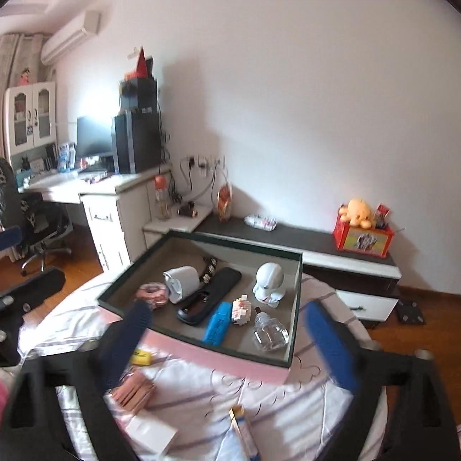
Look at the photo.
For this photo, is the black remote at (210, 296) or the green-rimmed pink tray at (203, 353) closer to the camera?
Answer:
The green-rimmed pink tray
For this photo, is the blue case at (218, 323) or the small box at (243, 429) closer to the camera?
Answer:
The small box
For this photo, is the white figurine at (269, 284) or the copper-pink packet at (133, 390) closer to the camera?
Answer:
The copper-pink packet
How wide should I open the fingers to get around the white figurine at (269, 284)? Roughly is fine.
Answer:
4 cm
